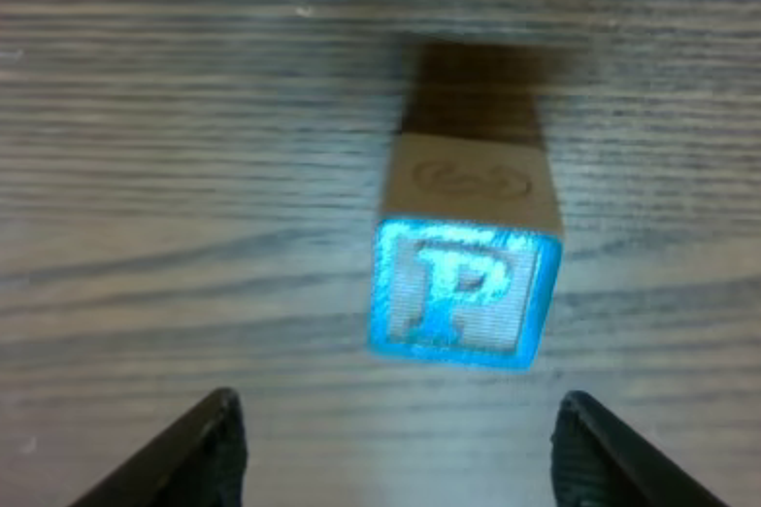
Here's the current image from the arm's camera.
Operator: Does the blue-P block stretch wider than 0.041 metres? Reply YES or NO.
Robot: NO
Operator: What is the depth value of the blue-P block (metres)?
Robot: 0.099 metres
